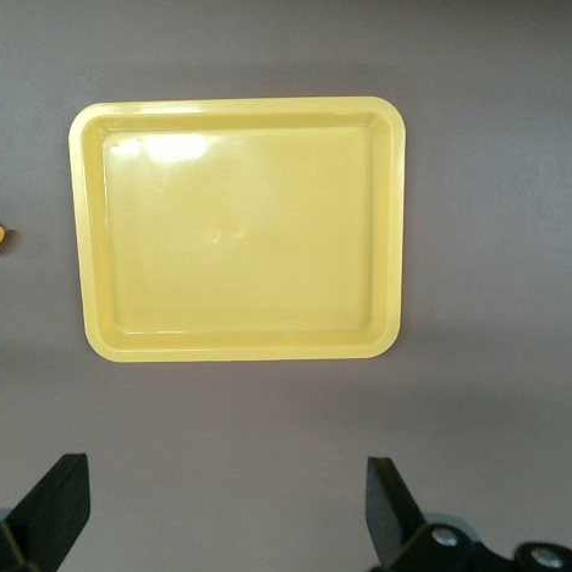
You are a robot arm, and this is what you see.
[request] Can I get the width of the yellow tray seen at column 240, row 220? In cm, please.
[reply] I'd estimate 33.2 centimeters.
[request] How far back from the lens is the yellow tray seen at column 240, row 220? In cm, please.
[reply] The depth is 50.7 centimeters.
